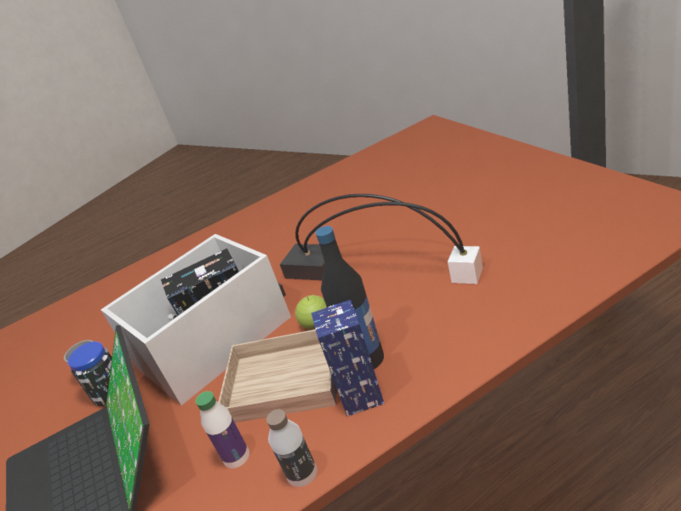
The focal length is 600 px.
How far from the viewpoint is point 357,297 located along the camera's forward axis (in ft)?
3.46

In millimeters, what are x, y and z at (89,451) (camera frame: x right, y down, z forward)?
(-475, 372, 1138)

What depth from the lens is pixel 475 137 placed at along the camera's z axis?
184.2cm

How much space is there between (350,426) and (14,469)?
659 mm

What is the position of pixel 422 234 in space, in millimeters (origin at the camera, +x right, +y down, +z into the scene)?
(202, -51, 1477)

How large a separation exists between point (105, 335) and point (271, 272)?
0.50 m

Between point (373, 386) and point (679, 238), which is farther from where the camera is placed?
point (679, 238)

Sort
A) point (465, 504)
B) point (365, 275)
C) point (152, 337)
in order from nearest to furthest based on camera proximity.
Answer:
point (152, 337)
point (365, 275)
point (465, 504)

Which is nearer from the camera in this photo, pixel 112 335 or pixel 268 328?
pixel 268 328

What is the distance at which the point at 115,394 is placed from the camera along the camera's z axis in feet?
3.75

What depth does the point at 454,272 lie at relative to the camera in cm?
127.1

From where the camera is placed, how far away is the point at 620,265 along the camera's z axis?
120.3 cm

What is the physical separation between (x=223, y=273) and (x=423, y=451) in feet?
3.70

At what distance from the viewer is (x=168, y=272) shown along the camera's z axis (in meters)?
1.32

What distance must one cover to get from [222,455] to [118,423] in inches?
8.92

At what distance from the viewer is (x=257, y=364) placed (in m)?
1.23

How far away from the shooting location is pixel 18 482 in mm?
1120
